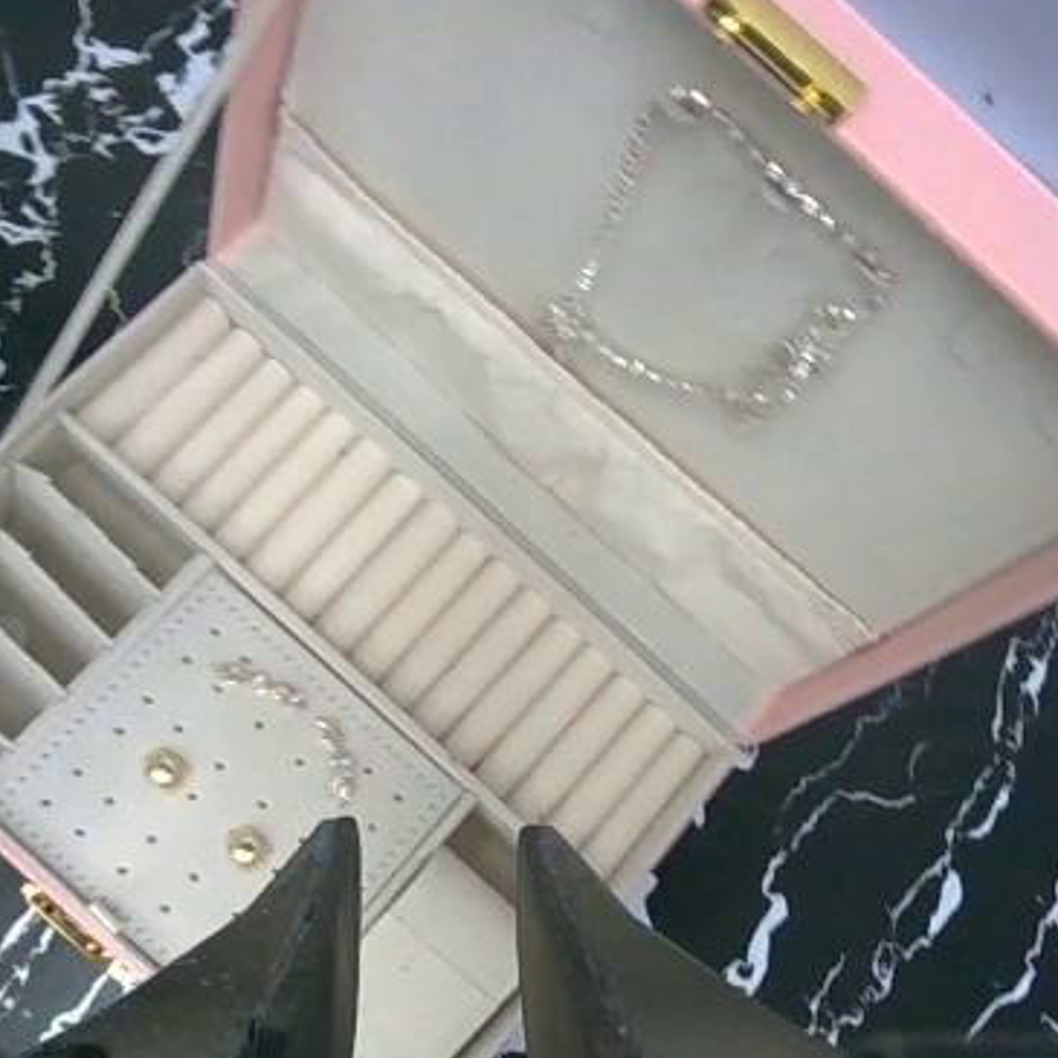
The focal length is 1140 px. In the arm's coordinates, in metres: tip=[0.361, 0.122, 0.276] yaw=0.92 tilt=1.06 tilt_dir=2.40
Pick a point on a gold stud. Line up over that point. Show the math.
Gold stud: at (163, 769)
Going straight down, the gripper lands at: (330, 887)
Offset right in the image ~ -0.053 m
Offset up in the image ~ 0.033 m
Image right, in the arm's axes = (cos(yaw), sin(yaw)) = (cos(0.92), sin(0.92)) = (0.606, 0.796)
Image up, in the arm's axes = (-sin(yaw), cos(yaw)) = (-0.796, 0.606)
Move = offset right * image right + offset up * image up = -0.053 * (0.606, 0.796) + 0.033 * (-0.796, 0.606) = (-0.058, -0.022) m
Goal = tip + move = (0.361, 0.122) + (-0.058, -0.022) = (0.303, 0.100) m
Length of the move = sqrt((-0.058)**2 + (-0.022)**2) = 0.062 m
Lined up before the move (within 0.02 m)? 0.062 >= 0.02, so no
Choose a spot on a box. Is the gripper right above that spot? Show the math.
Box: at (627, 381)
Going straight down, the gripper lands at: (330, 887)
Offset right in the image ~ 0.070 m
Offset up in the image ~ 0.129 m
Image right, in the arm's axes = (cos(yaw), sin(yaw)) = (cos(0.92), sin(0.92)) = (0.606, 0.796)
Image up, in the arm's axes = (-sin(yaw), cos(yaw)) = (-0.796, 0.606)
Move = offset right * image right + offset up * image up = 0.070 * (0.606, 0.796) + 0.129 * (-0.796, 0.606) = (-0.060, 0.134) m
Goal = tip + move = (0.361, 0.122) + (-0.060, 0.134) = (0.301, 0.256) m
Length of the move = sqrt((-0.060)**2 + 0.134**2) = 0.147 m
Lined up (within 0.02 m)? 0.147 >= 0.02, so no
